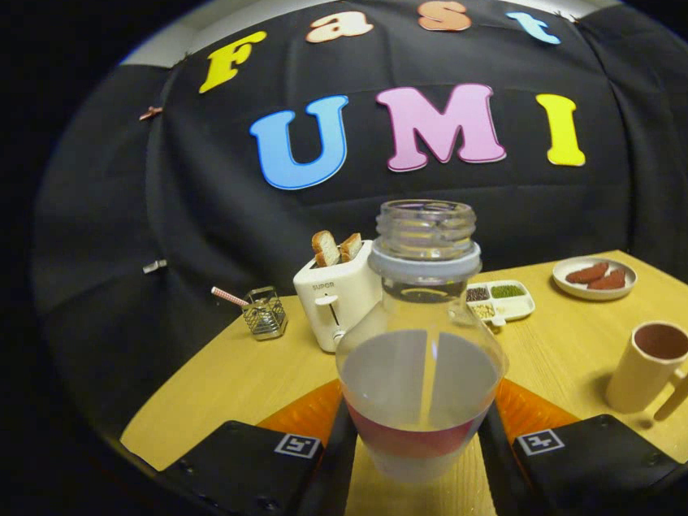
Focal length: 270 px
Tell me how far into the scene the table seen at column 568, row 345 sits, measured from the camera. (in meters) 0.259m.
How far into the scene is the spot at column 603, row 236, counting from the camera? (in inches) Estimated at 23.8in.
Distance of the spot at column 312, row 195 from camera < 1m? yes
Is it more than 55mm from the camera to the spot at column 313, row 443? yes
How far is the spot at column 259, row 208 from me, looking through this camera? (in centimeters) The spot at column 259, row 208 sits about 79.0cm away.
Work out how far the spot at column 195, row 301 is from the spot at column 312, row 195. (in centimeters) Roughly 65.6cm.
